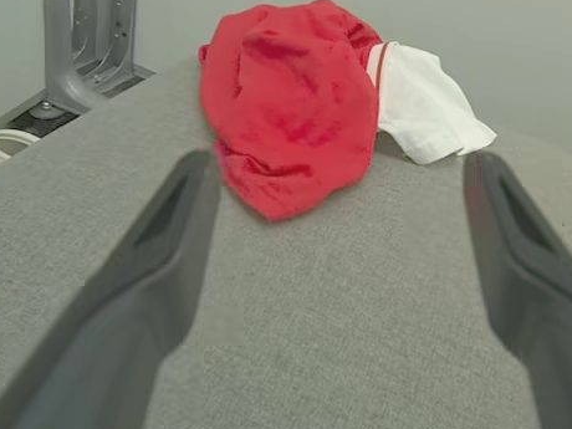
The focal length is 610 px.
which way must the garment at (430, 123) travel sideways to end up centred in the photo?

Left.

Camera directions only: what left/right, up/down and forward/back move takes the red cloth at (287, 86) to the garment at (430, 123)?

9.9 cm right, 2.4 cm down, 2.5 cm forward.

Is the red cloth at (287, 86) narrow enough for fingers limited to a 8.9 cm opening? True or false?

False.

